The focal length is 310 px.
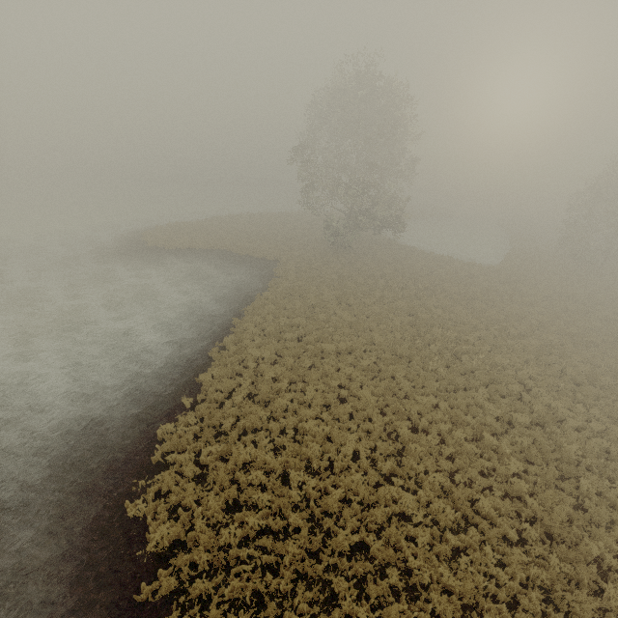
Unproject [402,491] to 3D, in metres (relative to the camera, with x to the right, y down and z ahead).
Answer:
(3.13, 6.12, 10.39)

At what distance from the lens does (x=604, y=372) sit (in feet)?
58.3

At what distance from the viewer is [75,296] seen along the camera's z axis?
21719mm

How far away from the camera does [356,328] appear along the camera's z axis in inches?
781

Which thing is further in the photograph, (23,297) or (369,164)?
(369,164)

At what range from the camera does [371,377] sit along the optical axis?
16.0 m

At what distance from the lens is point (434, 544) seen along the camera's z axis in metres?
9.39

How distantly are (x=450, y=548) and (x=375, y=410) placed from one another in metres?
5.43

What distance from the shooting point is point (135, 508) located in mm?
9539

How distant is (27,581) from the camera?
7918 millimetres

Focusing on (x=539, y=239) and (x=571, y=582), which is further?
(x=539, y=239)

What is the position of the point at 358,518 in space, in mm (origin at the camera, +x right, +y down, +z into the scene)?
(1565, 6581, 9727)

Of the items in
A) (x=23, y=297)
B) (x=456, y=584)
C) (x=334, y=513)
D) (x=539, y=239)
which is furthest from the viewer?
(x=539, y=239)

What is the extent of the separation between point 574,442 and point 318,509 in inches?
443

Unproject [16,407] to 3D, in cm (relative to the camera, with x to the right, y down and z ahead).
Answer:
(-1211, 410, 1281)

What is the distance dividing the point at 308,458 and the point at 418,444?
4.48m

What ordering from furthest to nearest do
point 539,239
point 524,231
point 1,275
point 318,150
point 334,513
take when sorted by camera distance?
point 524,231 > point 539,239 > point 318,150 > point 1,275 > point 334,513

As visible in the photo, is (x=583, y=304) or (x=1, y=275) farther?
(x=583, y=304)

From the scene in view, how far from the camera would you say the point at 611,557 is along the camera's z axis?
9.20 m

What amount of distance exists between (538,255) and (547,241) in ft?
39.0

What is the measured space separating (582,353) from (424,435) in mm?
14044
